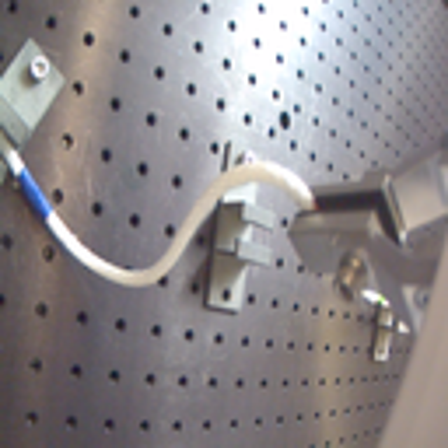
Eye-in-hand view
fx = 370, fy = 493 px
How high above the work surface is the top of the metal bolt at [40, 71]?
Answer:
2.3 cm
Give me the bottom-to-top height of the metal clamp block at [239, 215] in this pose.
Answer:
2.9 cm
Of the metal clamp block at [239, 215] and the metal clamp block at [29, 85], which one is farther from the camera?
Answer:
The metal clamp block at [239, 215]
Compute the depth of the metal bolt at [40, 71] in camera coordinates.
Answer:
16.6 cm
